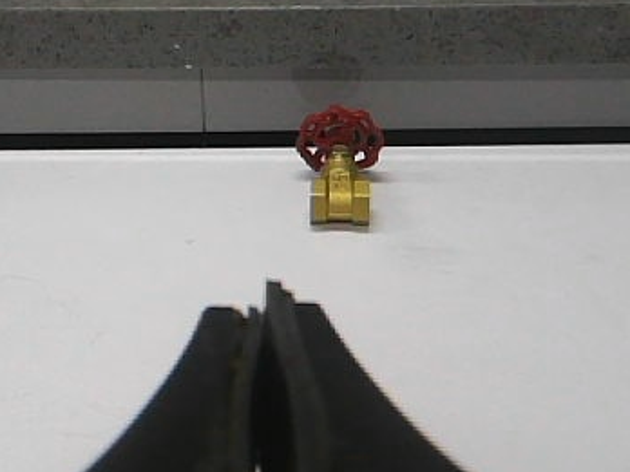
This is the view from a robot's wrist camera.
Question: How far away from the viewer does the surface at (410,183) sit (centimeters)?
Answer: 54.6 centimeters

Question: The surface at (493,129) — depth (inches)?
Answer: 23.5 inches

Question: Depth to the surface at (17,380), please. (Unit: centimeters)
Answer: 39.0 centimeters

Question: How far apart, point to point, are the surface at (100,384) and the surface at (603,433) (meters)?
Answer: 0.208 meters

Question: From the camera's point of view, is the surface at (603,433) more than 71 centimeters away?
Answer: no

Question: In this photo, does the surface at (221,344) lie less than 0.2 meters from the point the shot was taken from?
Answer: yes

